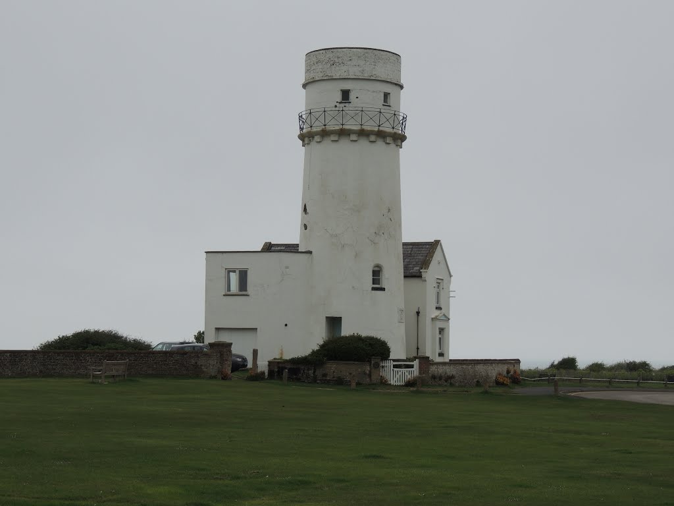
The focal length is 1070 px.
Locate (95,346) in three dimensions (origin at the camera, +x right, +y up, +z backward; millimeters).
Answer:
(-11042, -4293, -48812)

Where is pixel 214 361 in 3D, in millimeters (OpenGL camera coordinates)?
(-5090, -4490, -44219)

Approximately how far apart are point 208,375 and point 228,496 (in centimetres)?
2791

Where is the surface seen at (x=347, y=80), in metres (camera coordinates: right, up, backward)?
(0.54, 8.62, -53.19)

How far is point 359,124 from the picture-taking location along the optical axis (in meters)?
52.9

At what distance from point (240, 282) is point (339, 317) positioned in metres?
5.31

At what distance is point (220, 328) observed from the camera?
5356 cm

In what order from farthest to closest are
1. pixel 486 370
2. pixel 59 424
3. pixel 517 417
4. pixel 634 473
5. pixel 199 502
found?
pixel 486 370, pixel 517 417, pixel 59 424, pixel 634 473, pixel 199 502

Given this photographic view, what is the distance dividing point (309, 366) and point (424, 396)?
716 centimetres

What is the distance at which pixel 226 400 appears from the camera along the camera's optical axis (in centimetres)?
3391

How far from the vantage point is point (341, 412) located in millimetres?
31203

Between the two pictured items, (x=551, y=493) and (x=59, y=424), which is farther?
(x=59, y=424)

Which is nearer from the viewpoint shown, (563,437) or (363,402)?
(563,437)

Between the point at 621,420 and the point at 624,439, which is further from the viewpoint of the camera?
the point at 621,420

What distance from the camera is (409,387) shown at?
154 feet

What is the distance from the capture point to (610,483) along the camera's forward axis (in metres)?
18.8

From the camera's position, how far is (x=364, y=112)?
53031 mm

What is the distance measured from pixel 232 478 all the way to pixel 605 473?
7118mm

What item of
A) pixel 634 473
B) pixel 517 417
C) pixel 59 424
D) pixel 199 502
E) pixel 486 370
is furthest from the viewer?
pixel 486 370

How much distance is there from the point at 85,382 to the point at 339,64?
2217cm

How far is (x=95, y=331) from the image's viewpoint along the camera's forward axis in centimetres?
5159

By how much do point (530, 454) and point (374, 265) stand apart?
101 feet

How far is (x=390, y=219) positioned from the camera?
53625mm
